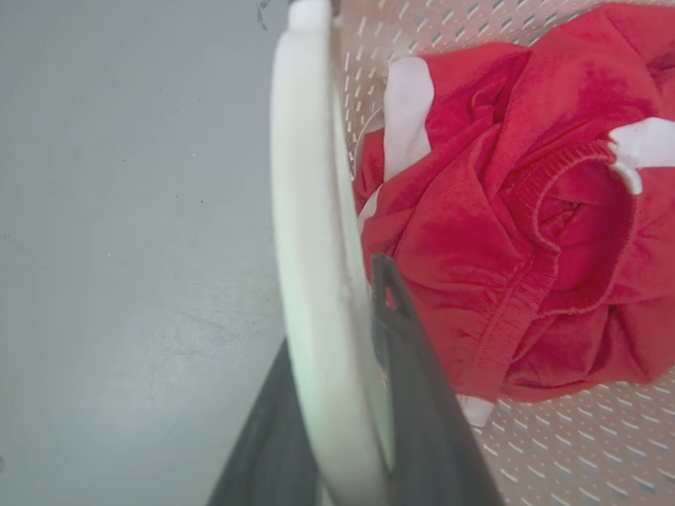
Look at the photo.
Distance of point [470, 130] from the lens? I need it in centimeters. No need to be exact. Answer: Maybe 19 cm.
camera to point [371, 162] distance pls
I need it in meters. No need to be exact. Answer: Point [371, 162] sits about 0.22 m away.
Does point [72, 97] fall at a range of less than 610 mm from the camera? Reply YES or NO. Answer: YES
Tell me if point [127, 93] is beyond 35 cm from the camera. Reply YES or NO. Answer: NO
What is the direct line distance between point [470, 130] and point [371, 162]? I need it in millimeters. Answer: roughly 63 mm
